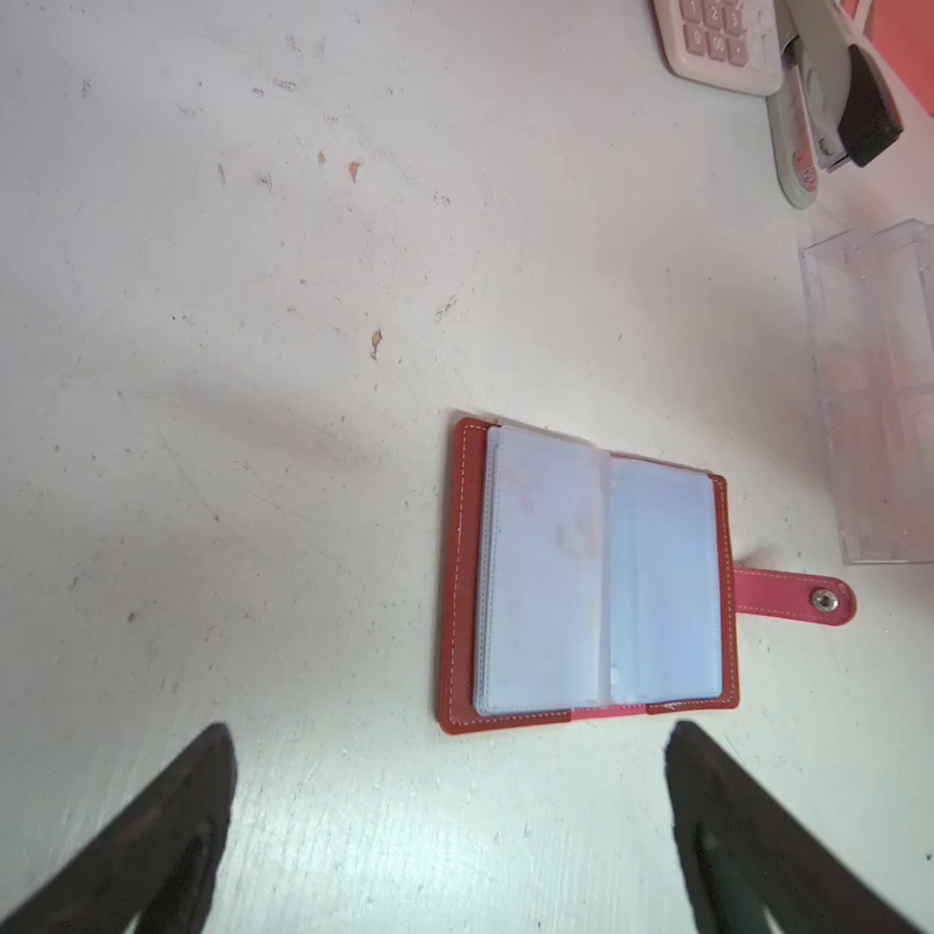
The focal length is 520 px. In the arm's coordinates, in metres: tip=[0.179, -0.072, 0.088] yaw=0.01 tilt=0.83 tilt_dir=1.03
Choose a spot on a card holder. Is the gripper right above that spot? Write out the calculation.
Card holder: at (595, 556)
Going straight down, the gripper lands at: (316, 684)
Offset right in the image ~ 0.108 m
Offset up in the image ~ 0.039 m
Image right, in the arm's axes = (cos(yaw), sin(yaw)) = (cos(0.01), sin(0.01)) = (1.000, 0.010)
Image up, in the arm's axes = (-sin(yaw), cos(yaw)) = (-0.010, 1.000)
Move = offset right * image right + offset up * image up = 0.108 * (1.000, 0.010) + 0.039 * (-0.010, 1.000) = (0.108, 0.040) m
New position = tip + move = (0.179, -0.072) + (0.108, 0.040) = (0.287, -0.032) m
Length of the move = sqrt(0.108**2 + 0.040**2) = 0.115 m
Lined up (within 0.02 m)? 0.115 >= 0.02, so no
